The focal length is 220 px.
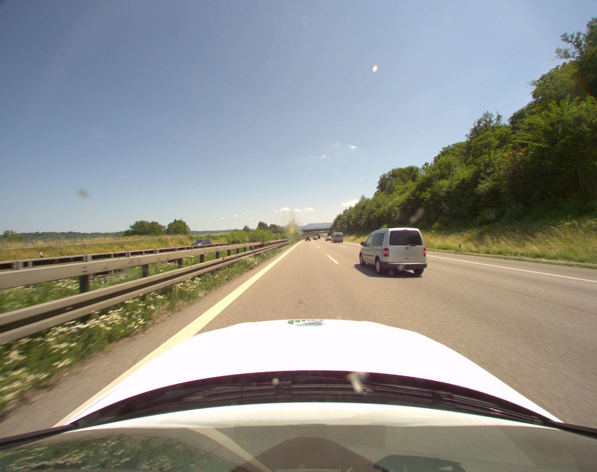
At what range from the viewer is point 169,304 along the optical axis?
4601 millimetres

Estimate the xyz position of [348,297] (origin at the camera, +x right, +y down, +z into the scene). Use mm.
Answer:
(1116, 1502, 5422)

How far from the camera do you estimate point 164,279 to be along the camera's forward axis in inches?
198

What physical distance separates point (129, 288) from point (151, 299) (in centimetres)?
56

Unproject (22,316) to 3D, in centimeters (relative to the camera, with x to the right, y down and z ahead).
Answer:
(-309, 88, 246)

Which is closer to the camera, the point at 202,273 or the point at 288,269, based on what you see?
the point at 202,273

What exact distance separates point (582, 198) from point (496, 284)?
785 inches

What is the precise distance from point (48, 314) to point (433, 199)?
43.2m

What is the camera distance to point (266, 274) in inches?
350

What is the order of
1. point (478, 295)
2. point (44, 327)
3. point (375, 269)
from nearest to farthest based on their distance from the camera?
point (44, 327)
point (478, 295)
point (375, 269)

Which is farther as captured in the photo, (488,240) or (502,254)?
(488,240)

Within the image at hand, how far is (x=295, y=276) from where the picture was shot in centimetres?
837

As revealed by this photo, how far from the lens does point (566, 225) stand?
15197 mm

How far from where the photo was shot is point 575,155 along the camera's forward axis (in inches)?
683

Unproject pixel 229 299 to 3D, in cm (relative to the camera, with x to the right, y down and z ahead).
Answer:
(-177, 153, 536)

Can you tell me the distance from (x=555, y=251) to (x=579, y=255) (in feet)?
4.62

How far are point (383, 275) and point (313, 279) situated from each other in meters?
2.75

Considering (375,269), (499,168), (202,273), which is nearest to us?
(202,273)

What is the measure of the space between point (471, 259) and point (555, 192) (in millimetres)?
14771

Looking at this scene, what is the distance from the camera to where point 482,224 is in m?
24.9

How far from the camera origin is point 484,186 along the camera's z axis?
2494 cm

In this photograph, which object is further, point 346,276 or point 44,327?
point 346,276

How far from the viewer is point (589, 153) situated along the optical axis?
1669 centimetres
